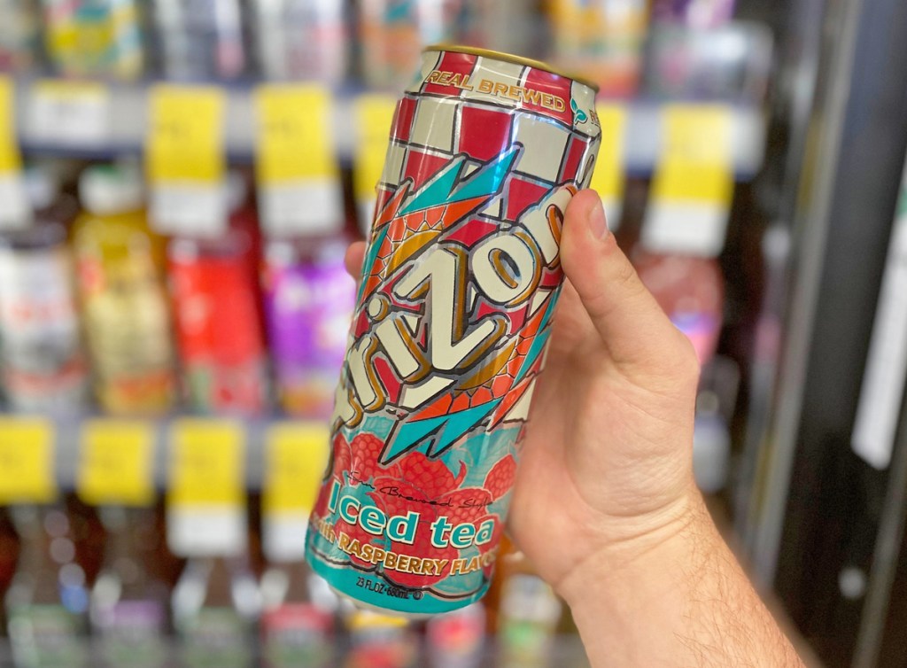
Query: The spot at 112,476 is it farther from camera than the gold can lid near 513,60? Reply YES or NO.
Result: YES
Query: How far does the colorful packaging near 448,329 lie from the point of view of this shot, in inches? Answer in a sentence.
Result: Looking through the camera, the colorful packaging near 448,329 is about 14.8 inches away.
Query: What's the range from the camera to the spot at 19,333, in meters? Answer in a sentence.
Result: The spot at 19,333 is at a depth of 0.549 meters.
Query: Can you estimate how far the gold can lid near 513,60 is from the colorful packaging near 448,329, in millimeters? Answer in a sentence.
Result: The 3D distance between the colorful packaging near 448,329 and the gold can lid near 513,60 comes to 91 millimeters.
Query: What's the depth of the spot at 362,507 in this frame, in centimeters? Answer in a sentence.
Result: Relative to the camera, the spot at 362,507 sits at a depth of 39.1 centimeters.
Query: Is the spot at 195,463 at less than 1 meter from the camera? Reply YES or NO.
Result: YES
